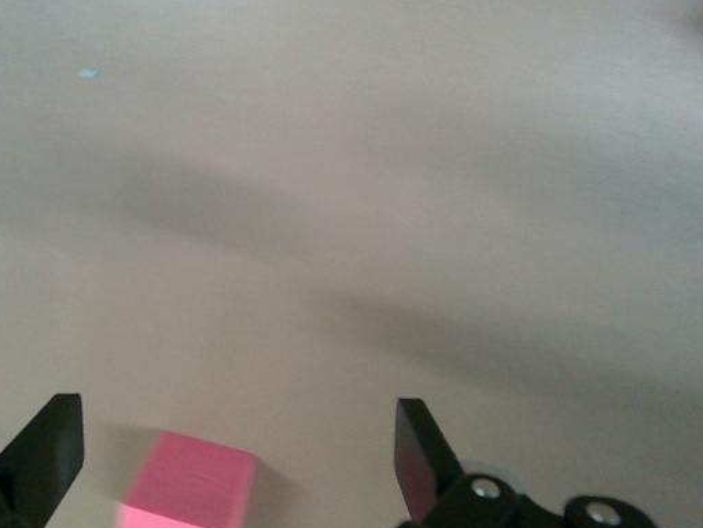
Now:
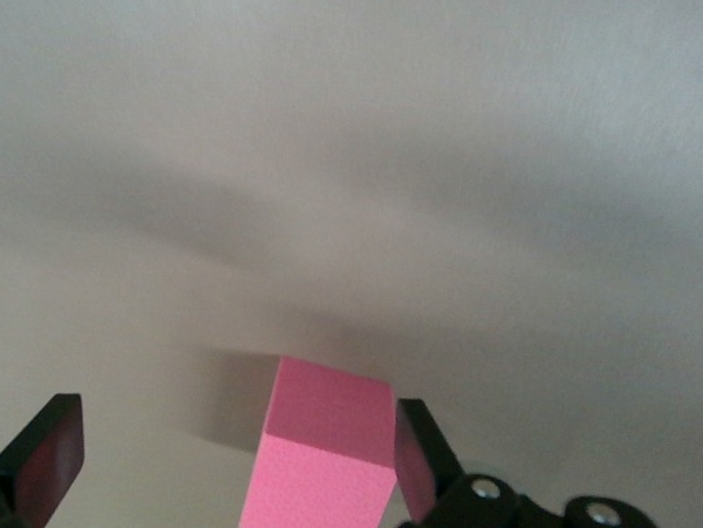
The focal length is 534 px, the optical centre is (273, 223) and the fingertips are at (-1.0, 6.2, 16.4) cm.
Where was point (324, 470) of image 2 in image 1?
out of view
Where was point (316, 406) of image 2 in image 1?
[178, 477]
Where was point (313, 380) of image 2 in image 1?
[184, 452]
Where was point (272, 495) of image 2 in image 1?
out of view
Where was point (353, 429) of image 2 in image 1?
[202, 499]
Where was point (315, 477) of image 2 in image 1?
out of view
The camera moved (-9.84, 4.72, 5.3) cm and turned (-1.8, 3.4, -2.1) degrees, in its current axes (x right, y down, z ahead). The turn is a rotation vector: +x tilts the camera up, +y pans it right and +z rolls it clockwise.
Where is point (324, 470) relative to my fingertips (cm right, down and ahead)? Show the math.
In image 1: out of view, so can't triangulate
Depth ≈ 22.9 cm
Right of the camera = (x − centre x) × depth / focal length = (324 − 273) × 22.9 / 534 = 2.2 cm
Down from the camera = (y − centre y) × depth / focal length = (470 − 223) × 22.9 / 534 = 10.6 cm
Offset = (right, down, depth) − fingertips = (2.2, 10.6, 22.9) − (-1.0, 6.2, 16.4) = (3.2, 4.4, 6.5) cm
Between the fingers? no
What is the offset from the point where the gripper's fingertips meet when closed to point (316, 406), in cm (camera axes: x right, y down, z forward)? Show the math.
In image 1: (178, 477)
Lens distortion: small
Corrected for the turn = (178, 477) rotated by (1.8, -3.4, 2.1) degrees = (138, 456)
Shift in x = 138 − 316 = -178 px
Pixels from centre = 138 − 273 = -135 px
Depth = (focal length × move right − pixels from centre × move ahead) / shift = (534 × (-9.84) − (-135) × 5.3) / (-178) = (-5254.56 − (-715.5)) / (-178) = -4539.06 / (-178) = 25.5 cm
Right of the camera = (x − centre x) × depth / focal length = (316 − 273) × 25.5 / 534 = 2.1 cm
Down from the camera = (y − centre y) × depth / focal length = (406 − 223) × 25.5 / 534 = 8.7 cm
Offset = (right, down, depth) − fingertips = (2.1, 8.7, 25.5) − (-1.0, 6.2, 16.4) = (3.1, 2.5, 9.1) cm
Between the fingers? no
